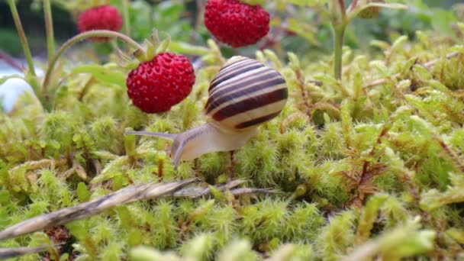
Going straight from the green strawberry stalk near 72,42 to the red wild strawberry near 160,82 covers 2.4cm.
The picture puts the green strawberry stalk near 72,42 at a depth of 14.6cm.
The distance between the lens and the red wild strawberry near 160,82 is 14.0cm.
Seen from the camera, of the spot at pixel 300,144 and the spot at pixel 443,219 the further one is the spot at pixel 300,144.
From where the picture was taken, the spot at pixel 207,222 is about 11.6cm away.
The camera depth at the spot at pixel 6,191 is 12.9cm.
